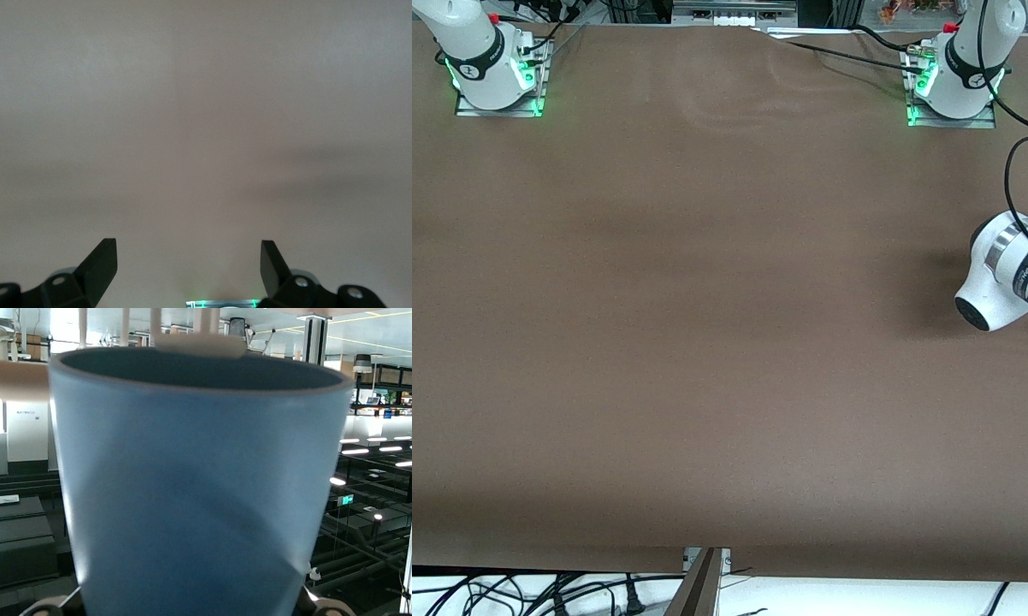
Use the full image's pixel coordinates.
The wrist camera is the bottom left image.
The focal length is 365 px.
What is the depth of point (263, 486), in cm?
8.4
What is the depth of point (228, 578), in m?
0.09
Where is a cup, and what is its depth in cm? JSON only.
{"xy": [200, 504], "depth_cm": 8.3}
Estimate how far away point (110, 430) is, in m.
0.08
